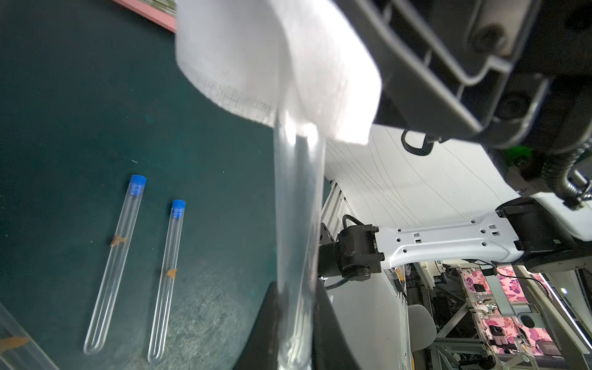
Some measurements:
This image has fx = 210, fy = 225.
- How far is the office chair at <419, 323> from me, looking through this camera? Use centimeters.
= 98.5
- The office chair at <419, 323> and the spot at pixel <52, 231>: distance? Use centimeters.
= 129.3
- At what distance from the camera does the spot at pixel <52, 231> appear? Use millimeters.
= 185
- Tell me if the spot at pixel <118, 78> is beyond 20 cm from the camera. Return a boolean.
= true
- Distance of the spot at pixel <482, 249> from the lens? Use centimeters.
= 32.2
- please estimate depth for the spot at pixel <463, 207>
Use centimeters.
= 60.1
